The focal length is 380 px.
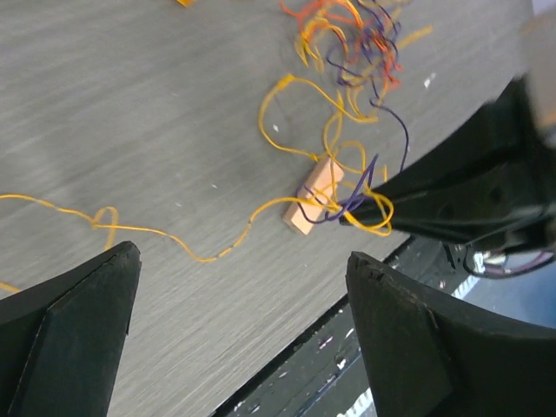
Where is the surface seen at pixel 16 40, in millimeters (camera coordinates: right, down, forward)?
(-168, -108, 226)

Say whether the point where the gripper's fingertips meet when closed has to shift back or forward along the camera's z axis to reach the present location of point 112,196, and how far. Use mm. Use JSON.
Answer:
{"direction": "forward", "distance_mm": 117}

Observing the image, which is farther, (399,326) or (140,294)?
(140,294)

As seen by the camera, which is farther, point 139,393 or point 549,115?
point 139,393

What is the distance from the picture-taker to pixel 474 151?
0.578 feet

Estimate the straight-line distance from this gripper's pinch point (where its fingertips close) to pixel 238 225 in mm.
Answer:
180

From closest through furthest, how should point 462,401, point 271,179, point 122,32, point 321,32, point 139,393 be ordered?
point 462,401 → point 122,32 → point 139,393 → point 271,179 → point 321,32

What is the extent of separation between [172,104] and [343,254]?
0.749ft

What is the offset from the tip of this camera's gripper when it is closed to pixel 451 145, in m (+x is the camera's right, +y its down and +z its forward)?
(0.100, -0.050, 0.043)

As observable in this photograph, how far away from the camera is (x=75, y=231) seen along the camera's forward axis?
25.3 cm

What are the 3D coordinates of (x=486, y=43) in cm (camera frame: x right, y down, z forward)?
(28.4, -22.6, 53.4)

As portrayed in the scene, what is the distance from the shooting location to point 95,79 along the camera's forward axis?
25.5 cm

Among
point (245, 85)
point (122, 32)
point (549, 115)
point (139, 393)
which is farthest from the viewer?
point (245, 85)

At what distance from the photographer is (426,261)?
1.573 feet

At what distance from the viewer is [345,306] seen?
40.8cm

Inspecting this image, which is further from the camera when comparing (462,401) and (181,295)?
(181,295)

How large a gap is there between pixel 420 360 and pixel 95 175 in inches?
9.57

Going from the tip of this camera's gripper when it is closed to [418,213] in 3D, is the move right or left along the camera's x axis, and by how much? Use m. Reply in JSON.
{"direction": "right", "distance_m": 0.091}

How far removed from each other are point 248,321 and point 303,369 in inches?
3.48

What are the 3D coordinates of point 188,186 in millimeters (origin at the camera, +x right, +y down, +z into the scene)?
(-72, -18, 299)

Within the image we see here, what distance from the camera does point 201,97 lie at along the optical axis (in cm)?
30.1

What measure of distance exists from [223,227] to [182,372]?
0.12m

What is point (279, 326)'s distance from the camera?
359 millimetres

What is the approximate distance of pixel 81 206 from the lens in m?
0.25

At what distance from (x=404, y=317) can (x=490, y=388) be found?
0.105 feet

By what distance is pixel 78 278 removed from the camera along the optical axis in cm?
9.9

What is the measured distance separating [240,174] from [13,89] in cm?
17.5
